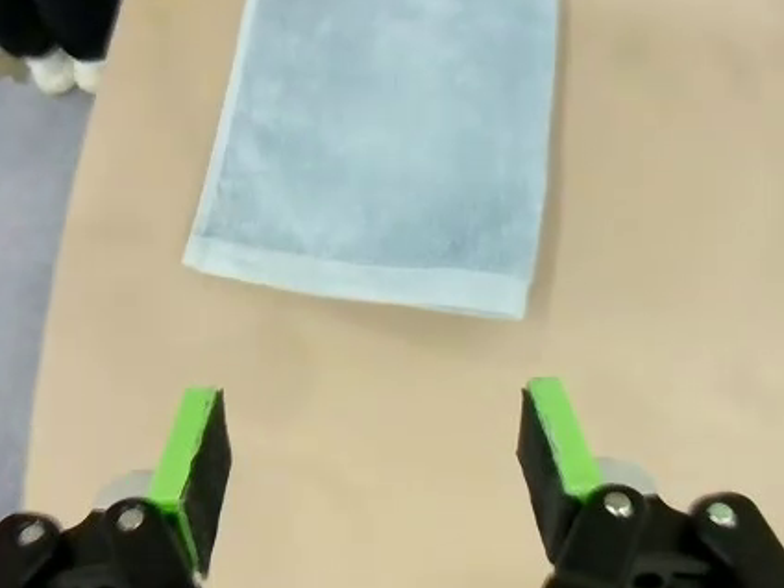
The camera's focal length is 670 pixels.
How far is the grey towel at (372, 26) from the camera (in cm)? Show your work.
True span ≈ 17.8 cm
Opposite edges: (246, 8), (554, 52)
Span in the image = √((554 − 246)² + (52 − 8)²) = 311 px
Depth = focal length × true span ÷ span in the image = 670 × 17.8 ÷ 311 = 38.3 cm
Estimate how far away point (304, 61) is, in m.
0.364
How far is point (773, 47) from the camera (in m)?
0.353
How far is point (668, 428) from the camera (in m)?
0.323
